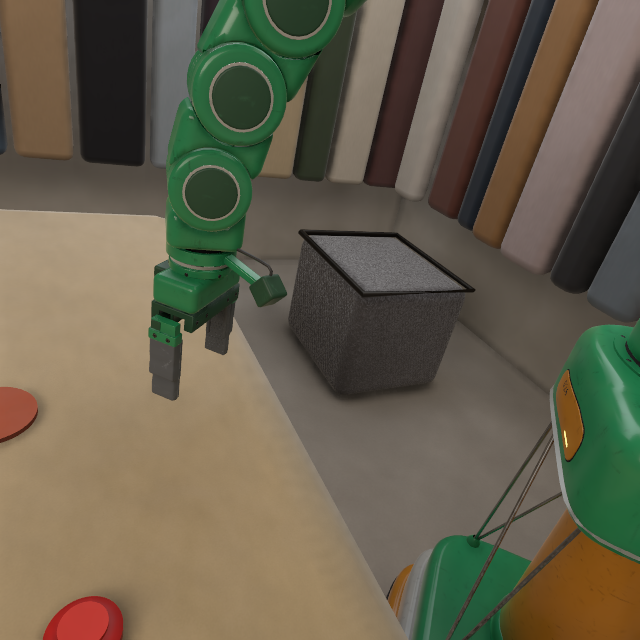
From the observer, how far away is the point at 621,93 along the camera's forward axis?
1.316 m

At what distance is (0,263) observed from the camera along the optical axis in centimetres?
81.1

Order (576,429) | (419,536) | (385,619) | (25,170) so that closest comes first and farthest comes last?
(385,619) → (576,429) → (419,536) → (25,170)

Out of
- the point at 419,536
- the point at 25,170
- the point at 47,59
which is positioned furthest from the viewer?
the point at 25,170

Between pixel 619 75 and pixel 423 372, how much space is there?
3.738 feet

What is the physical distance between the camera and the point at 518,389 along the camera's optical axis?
83.11 inches

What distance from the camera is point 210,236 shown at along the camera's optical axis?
447 millimetres

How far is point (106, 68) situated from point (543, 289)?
1.898 m

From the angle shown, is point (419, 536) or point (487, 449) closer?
point (419, 536)

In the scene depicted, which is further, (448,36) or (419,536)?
(448,36)

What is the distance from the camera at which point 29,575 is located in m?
0.393

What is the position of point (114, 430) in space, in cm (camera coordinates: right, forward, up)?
(-23.2, 54.3, -12.5)

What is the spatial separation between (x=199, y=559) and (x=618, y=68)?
1.547 m

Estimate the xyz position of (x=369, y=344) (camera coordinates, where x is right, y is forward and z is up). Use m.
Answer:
(0.175, 1.706, -0.087)

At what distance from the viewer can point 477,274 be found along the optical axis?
2453 millimetres

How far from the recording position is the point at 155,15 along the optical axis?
158.6 centimetres

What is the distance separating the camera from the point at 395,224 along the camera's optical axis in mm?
3051

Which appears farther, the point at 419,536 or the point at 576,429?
the point at 419,536

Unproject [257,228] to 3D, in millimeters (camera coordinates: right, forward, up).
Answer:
(-348, 2680, 510)

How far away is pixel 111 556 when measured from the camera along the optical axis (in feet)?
1.375

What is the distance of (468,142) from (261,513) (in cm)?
177.0

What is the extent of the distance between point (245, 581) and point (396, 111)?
81.58 inches

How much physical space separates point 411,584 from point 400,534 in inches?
14.55
